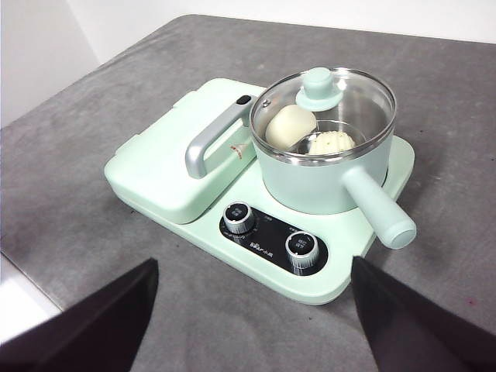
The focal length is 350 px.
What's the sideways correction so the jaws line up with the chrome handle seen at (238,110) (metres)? 0.020 to the left
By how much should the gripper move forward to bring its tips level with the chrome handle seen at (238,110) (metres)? 0.344
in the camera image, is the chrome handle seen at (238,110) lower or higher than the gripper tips higher
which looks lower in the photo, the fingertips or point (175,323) point (175,323)
